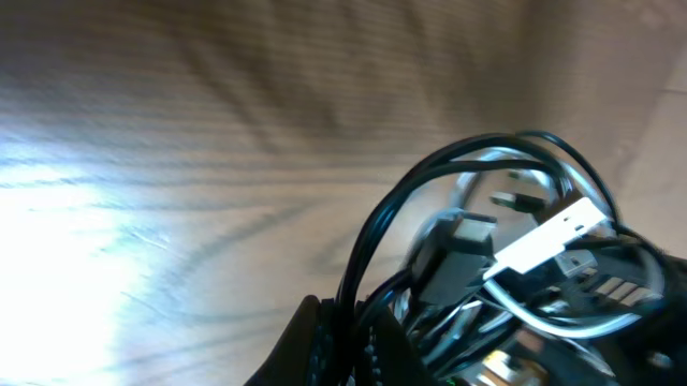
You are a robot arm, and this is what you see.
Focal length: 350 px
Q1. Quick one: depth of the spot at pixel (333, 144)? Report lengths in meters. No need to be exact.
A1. around 0.20 m

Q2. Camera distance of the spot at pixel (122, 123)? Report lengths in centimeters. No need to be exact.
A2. around 13 cm

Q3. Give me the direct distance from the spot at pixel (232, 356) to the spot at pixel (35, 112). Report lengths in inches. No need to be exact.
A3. around 6 in

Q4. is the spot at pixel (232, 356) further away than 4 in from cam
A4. yes

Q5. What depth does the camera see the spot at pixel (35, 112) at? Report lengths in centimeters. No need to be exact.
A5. around 12 cm

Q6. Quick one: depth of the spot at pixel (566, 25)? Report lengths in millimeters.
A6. around 316 mm

